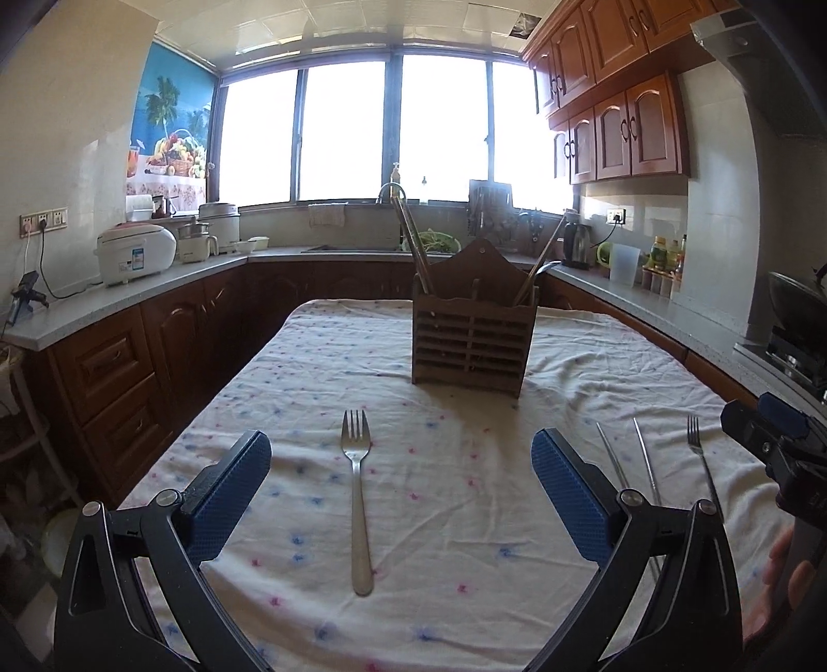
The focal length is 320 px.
(1) Between the steel fork seen at 354,432 and the rice cooker seen at 130,250, what's the distance? Give it in mm.
Solution: My estimate is 1154 millimeters.
(2) width of the wooden utensil caddy? Give it in mm.
Solution: Something like 144 millimeters.
(3) Can you tell how far the wooden utensil caddy is from the camera? Give it in mm.
Solution: About 373 millimeters.
